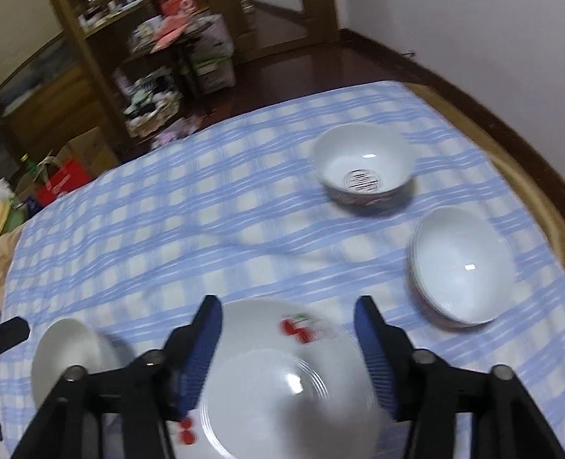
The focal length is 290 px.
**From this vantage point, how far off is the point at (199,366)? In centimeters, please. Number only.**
8.2

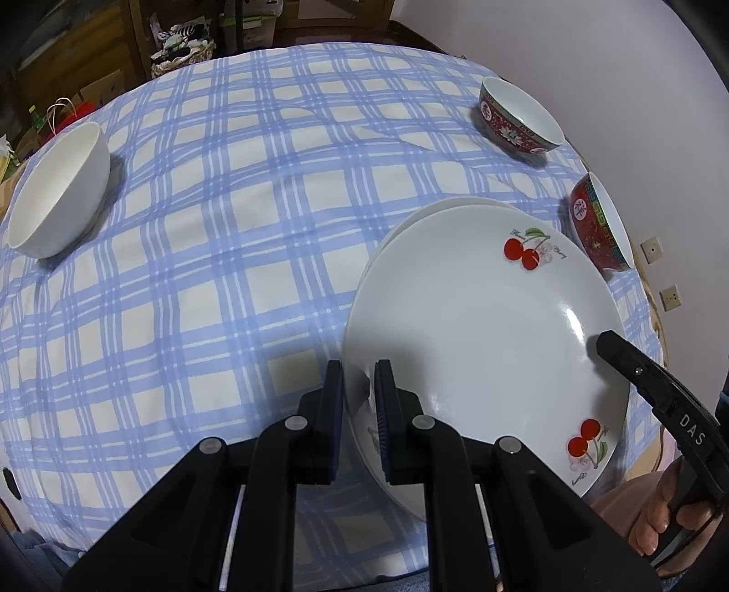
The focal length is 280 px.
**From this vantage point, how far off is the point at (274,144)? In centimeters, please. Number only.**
18.5

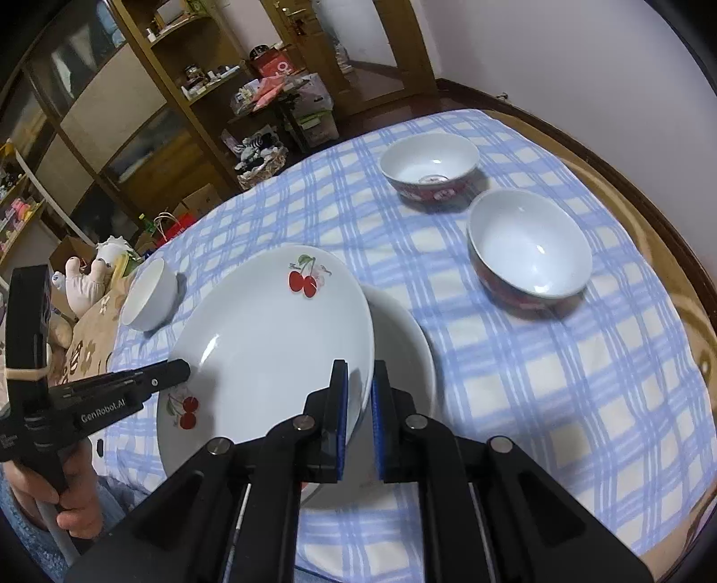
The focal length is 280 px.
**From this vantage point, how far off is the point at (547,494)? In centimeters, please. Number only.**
4.2

